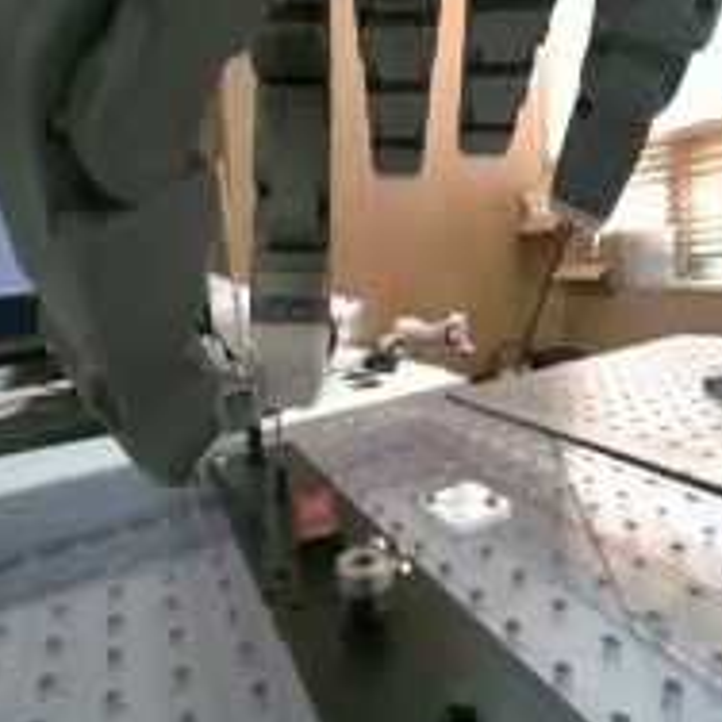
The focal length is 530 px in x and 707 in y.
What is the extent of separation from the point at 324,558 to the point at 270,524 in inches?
2.12

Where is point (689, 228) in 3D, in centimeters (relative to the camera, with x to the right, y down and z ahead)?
(165.6, -50.4, 262.3)

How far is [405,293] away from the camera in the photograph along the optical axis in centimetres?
306.2

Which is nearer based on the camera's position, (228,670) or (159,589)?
(228,670)

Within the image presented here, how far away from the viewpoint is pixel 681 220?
2.652 m

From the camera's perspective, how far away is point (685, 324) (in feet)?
8.399

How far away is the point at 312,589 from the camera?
0.239 meters

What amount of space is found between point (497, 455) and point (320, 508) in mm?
165

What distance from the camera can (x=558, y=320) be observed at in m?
3.193

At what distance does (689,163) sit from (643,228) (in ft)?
1.030

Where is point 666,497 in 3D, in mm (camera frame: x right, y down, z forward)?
(173, 58, 299)

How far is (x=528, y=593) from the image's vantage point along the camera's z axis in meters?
0.234

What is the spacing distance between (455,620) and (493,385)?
1.261 feet

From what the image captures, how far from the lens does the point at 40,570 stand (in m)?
0.298

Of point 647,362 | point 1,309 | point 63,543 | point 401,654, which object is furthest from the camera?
point 1,309

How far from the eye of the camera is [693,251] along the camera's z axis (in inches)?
102.70

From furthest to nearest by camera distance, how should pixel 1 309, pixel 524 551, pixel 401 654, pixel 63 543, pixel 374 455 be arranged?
pixel 1 309, pixel 374 455, pixel 63 543, pixel 524 551, pixel 401 654

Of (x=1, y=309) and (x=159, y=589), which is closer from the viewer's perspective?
(x=159, y=589)

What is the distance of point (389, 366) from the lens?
1045 mm

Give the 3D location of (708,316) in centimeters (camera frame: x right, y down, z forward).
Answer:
(164.0, -15.8, 246.7)

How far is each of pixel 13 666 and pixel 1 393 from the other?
116.8 cm

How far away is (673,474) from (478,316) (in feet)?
9.911

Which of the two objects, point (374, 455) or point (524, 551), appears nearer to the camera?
point (524, 551)
